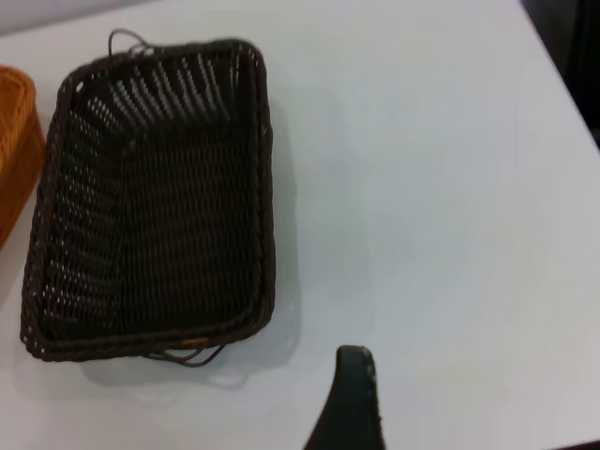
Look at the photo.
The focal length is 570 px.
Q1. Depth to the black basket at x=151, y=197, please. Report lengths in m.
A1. approx. 0.585 m

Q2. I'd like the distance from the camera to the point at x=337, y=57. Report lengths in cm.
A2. approx. 63.6 cm

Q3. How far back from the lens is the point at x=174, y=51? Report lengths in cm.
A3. approx. 57.5 cm

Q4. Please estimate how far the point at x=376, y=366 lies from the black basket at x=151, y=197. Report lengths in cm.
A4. approx. 28.2 cm

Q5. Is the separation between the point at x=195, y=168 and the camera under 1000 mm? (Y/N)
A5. Y

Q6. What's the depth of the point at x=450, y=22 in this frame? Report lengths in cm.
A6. approx. 63.7 cm

